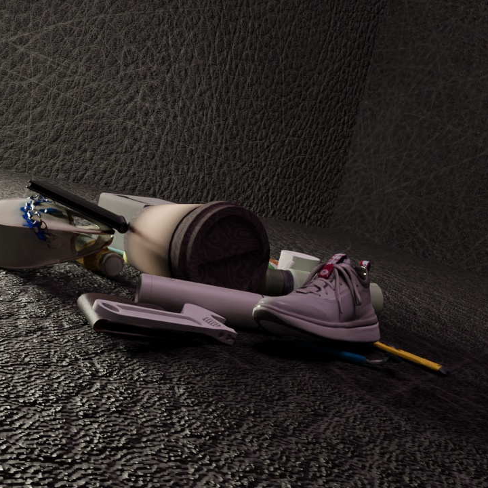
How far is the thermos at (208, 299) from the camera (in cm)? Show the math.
Edges: (135, 290), (253, 312)
Physical size parallel to the image plane ≈ 17.3 cm
Size in the image = √((253 − 135)² + (312 − 290)²) = 120 px
Focal length ≈ 620 px
Distance = focal length × physical size / size in the image = 620 × 17.3 / 120 = 89.4 cm
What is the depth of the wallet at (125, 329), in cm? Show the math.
Edges: (83, 315), (191, 334)
Physical size parallel to the image plane ≈ 13.8 cm
Size in the image = √((191 − 83)² + (334 − 315)²) = 110 px
Distance = focal length × physical size / size in the image = 620 × 13.8 / 110 = 77.8 cm
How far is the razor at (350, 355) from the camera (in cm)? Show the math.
Edges: (300, 344), (389, 360)
Physical size parallel to the image plane ≈ 12.3 cm
Size in the image = √((389 − 300)² + (360 − 344)²) = 90 px
Distance = focal length × physical size / size in the image = 620 × 12.3 / 90 = 84.7 cm
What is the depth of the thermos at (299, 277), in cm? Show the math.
Edges: (266, 278), (383, 301)
Physical size parallel to the image plane ≈ 21.2 cm
Size in the image = √((383 − 266)² + (301 − 278)²) = 119 px
Distance = focal length × physical size / size in the image = 620 × 21.2 / 119 = 110.5 cm
